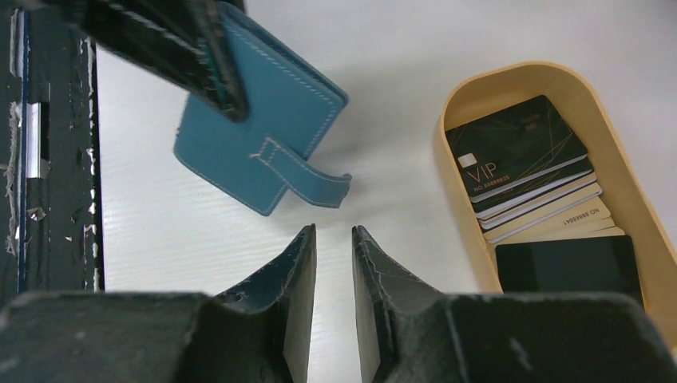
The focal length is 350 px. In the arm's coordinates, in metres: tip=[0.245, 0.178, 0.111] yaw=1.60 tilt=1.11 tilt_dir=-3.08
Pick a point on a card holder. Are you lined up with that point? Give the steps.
Card holder: at (247, 155)
Spot straight below the gripper: (344, 247)
Offset right in the image ~ -0.052 m
Offset up in the image ~ 0.048 m
Image right, in the arm's axes = (cos(yaw), sin(yaw)) = (cos(1.60), sin(1.60)) = (-0.029, 1.000)
Image up, in the arm's axes = (-sin(yaw), cos(yaw)) = (-1.000, -0.029)
Move = offset right * image right + offset up * image up = -0.052 * (-0.029, 1.000) + 0.048 * (-1.000, -0.029) = (-0.046, -0.053) m
New position = tip + move = (0.245, 0.178) + (-0.046, -0.053) = (0.199, 0.125) m
Distance to move = sqrt((-0.046)**2 + (-0.053)**2) = 0.070 m
Lined up (within 0.02 m)? 0.070 >= 0.02, so no
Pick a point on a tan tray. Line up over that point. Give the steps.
Tan tray: at (508, 85)
Spot straight below the gripper: (344, 247)
Offset right in the image ~ 0.115 m
Offset up in the image ~ 0.108 m
Image right, in the arm's axes = (cos(yaw), sin(yaw)) = (cos(1.60), sin(1.60)) = (-0.029, 1.000)
Image up, in the arm's axes = (-sin(yaw), cos(yaw)) = (-1.000, -0.029)
Move = offset right * image right + offset up * image up = 0.115 * (-0.029, 1.000) + 0.108 * (-1.000, -0.029) = (-0.111, 0.112) m
New position = tip + move = (0.245, 0.178) + (-0.111, 0.112) = (0.134, 0.290) m
Distance to move = sqrt((-0.111)**2 + 0.112**2) = 0.158 m
Already lined up (within 0.02 m)? 0.158 >= 0.02, so no
